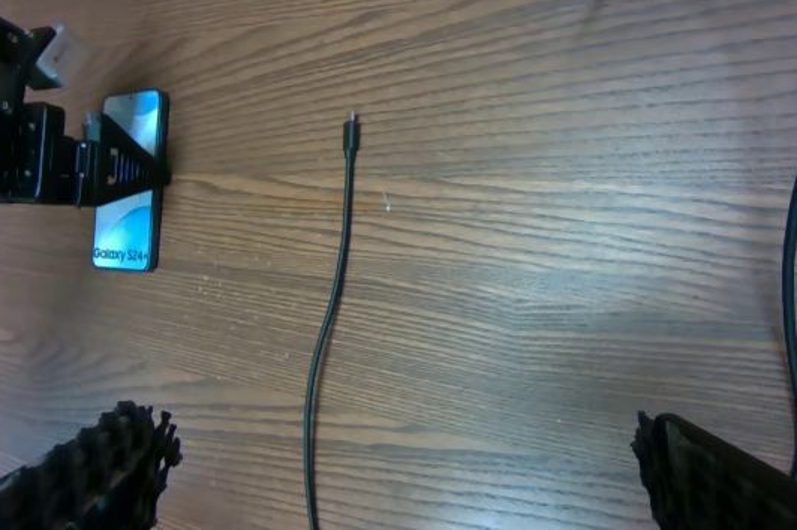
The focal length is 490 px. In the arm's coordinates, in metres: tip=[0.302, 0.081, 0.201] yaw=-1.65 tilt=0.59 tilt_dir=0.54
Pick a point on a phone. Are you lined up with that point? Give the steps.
Phone: at (138, 110)
Going straight down, the gripper lands at: (541, 330)
Error right in the picture ≈ -0.336 m
Error up in the picture ≈ 0.173 m
Picture right, in the arm's axes = (cos(yaw), sin(yaw)) = (cos(-1.65), sin(-1.65)) = (-0.079, -0.997)
Picture up, in the arm's axes = (-sin(yaw), cos(yaw)) = (0.997, -0.079)
Move = error right · picture right + error up · picture up = -0.336 · (-0.079, -0.997) + 0.173 · (0.997, -0.079) = (0.199, 0.321) m
Goal = tip + move = (0.302, 0.081) + (0.199, 0.321) = (0.501, 0.402) m
Length of the move = √(0.199² + 0.321²) = 0.378 m
Lined up (within 0.02 m)? 0.378 ≥ 0.02, so no
